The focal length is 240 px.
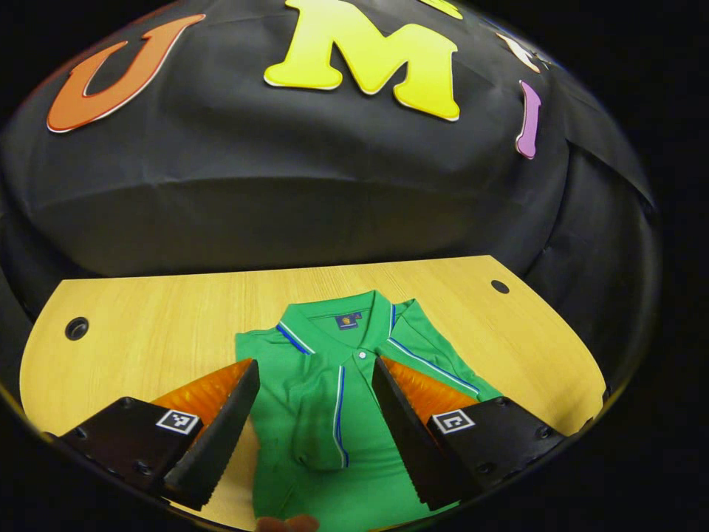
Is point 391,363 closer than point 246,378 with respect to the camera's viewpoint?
No

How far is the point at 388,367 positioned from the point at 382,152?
0.33 m

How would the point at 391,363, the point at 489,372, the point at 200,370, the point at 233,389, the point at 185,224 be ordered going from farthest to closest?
1. the point at 185,224
2. the point at 489,372
3. the point at 200,370
4. the point at 391,363
5. the point at 233,389

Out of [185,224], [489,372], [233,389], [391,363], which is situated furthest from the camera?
[185,224]

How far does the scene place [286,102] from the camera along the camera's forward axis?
0.772 feet

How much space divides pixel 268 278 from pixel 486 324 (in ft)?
1.19

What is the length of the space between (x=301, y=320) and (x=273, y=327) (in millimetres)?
38

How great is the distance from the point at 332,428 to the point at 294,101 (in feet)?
1.42

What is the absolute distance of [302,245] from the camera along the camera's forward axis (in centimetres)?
37.4

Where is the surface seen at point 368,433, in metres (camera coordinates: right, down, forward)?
(0.020, 0.173, 0.166)

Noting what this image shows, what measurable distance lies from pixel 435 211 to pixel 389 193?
12.1cm

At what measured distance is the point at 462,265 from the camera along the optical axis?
504mm

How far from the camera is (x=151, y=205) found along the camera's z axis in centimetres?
23.3

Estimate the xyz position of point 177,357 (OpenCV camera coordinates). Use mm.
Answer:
(-195, 120, 192)

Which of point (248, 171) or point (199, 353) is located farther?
point (248, 171)

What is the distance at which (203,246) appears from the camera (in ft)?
1.00

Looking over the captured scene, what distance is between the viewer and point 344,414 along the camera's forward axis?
0.605 ft

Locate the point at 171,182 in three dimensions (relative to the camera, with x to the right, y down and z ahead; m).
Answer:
(-0.243, -0.135, 0.231)

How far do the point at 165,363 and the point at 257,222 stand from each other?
25.4 cm

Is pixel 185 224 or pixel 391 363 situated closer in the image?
pixel 391 363

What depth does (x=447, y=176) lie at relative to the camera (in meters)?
0.39

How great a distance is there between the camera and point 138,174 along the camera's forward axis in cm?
19.8

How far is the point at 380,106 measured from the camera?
0.28m
